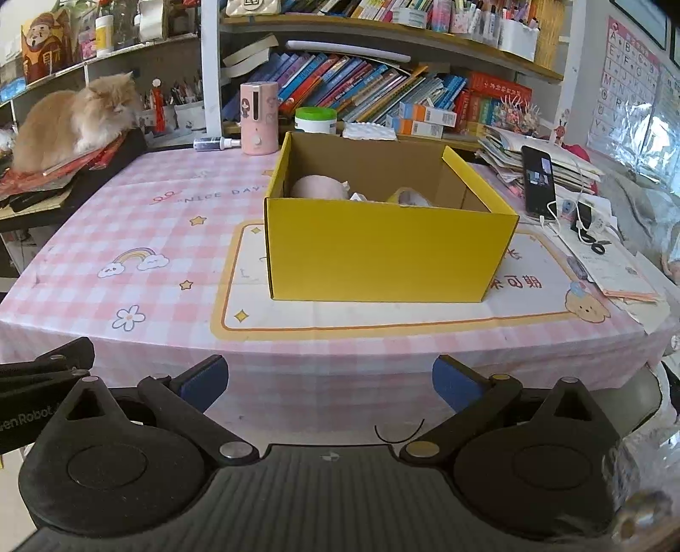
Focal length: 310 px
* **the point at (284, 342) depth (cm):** 28.3
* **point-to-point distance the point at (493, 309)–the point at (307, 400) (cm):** 23.0
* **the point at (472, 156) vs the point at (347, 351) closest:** point at (347, 351)
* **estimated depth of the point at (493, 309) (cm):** 32.8
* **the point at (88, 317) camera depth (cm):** 27.9
